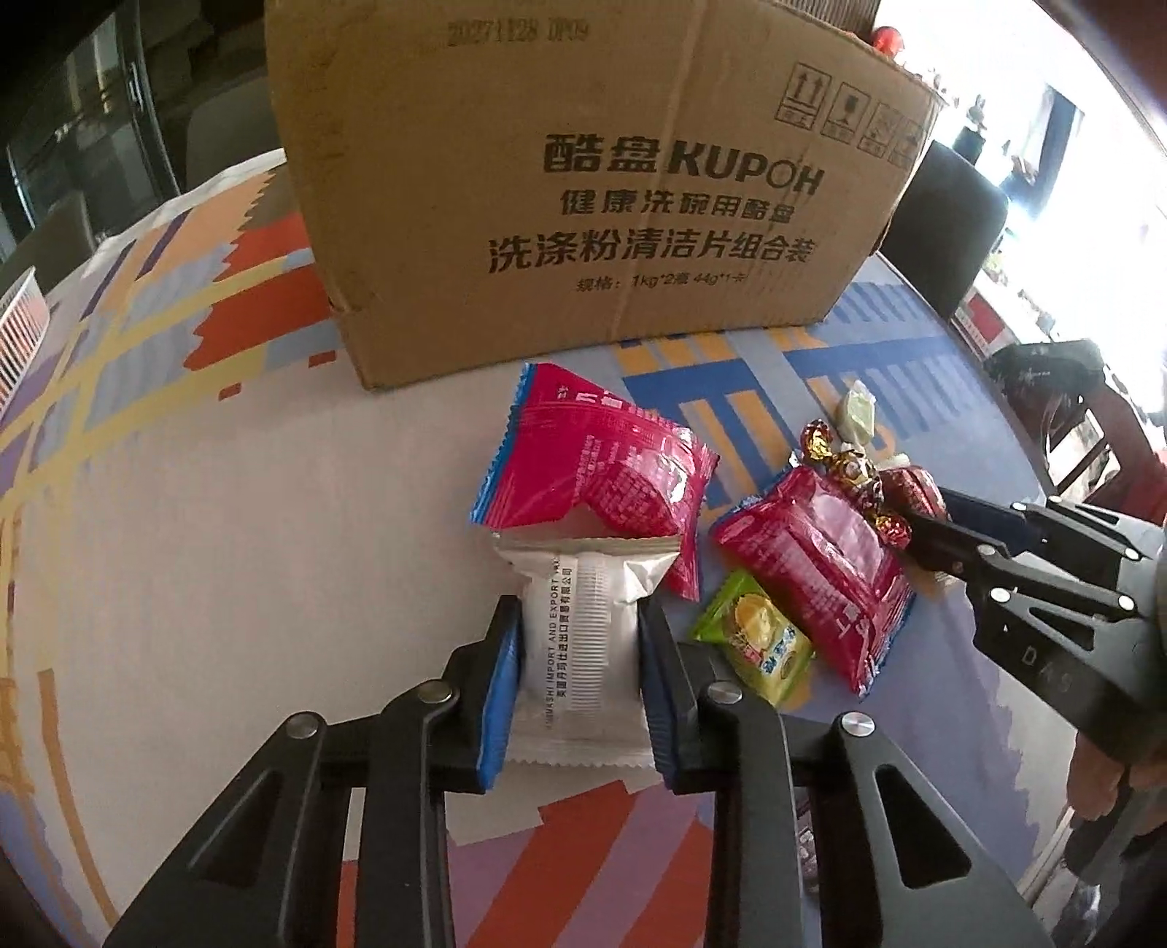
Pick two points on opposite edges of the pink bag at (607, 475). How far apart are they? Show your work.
Physical span ≈ 6.0 cm
Edge pixels: (502, 441), (699, 505)
Span in the image = sqrt((699 - 502)^2 + (505 - 441)^2) = 207 px
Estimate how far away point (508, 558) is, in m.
0.115
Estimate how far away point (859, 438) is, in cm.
16.7
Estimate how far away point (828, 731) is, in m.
0.067
